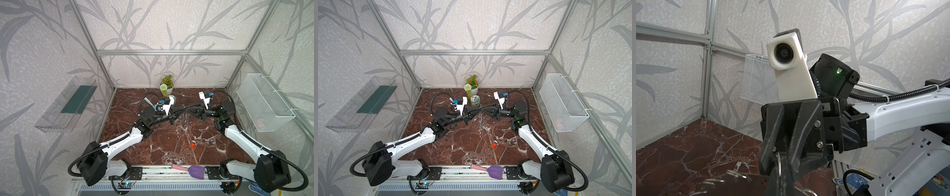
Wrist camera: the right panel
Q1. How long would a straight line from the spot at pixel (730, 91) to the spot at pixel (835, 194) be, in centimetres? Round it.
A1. 64 centimetres

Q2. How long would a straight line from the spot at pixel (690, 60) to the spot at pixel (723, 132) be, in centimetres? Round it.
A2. 35 centimetres

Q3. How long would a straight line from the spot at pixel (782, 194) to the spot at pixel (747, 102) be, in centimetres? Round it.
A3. 70 centimetres

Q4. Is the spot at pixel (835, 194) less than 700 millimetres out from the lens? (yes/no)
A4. yes

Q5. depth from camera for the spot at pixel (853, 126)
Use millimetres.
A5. 257 millimetres

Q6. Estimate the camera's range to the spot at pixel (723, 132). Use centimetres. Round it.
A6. 66 centimetres

